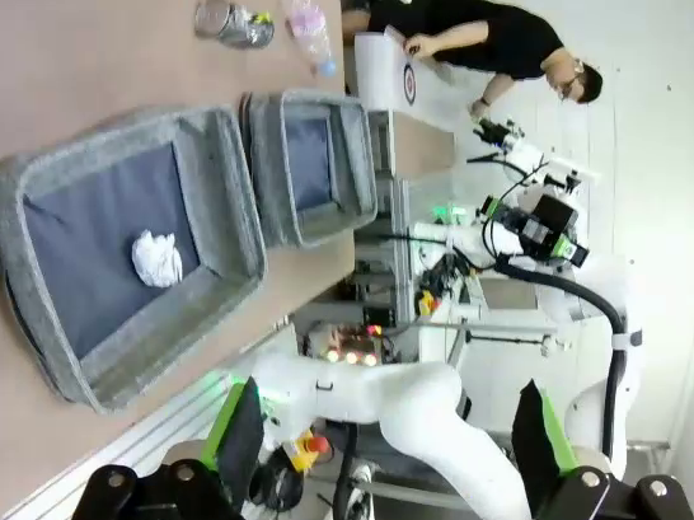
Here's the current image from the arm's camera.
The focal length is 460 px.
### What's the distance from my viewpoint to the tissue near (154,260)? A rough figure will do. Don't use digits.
fifty-one centimetres

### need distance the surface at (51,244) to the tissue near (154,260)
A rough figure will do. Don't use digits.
thirteen centimetres

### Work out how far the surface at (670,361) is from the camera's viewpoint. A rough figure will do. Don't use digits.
two hundred thirteen centimetres

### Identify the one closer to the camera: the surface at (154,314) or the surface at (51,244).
the surface at (51,244)

